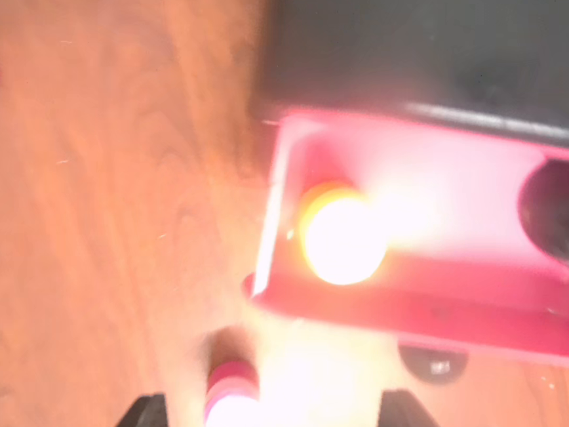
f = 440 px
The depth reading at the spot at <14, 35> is 24.6 cm.
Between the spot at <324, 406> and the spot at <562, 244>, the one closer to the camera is the spot at <562, 244>.
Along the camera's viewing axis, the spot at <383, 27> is 10.0 cm out.
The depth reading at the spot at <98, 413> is 29.7 cm.
